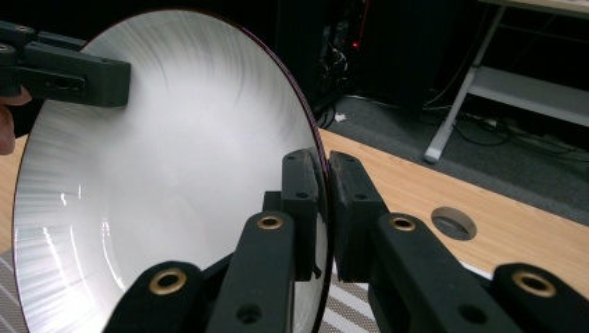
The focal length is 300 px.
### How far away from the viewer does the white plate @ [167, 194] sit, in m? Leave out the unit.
0.16

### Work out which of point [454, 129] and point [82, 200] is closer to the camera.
point [82, 200]

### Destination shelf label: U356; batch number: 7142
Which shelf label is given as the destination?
The destination shelf label is U356.

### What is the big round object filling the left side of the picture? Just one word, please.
Plate

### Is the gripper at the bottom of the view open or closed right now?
Closed, on the rim

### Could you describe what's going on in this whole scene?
A dark gripper is pinching the rim of a large, glossy white plate with a dark edge, while another dark gripper holds it at the upper left. Behind it is a light wooden tabletop with a round hole in it. Further back there is a dark carpeted floor with cables and a pale table leg.

